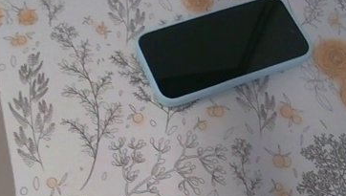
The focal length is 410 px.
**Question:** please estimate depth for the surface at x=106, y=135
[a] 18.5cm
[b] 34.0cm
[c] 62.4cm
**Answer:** b

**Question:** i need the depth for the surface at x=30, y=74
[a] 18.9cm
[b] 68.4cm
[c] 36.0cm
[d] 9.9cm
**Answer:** c

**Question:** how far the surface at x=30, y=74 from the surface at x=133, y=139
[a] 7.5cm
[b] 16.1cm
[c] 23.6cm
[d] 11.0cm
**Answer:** d

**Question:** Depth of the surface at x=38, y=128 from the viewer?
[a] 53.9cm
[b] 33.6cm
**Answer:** b

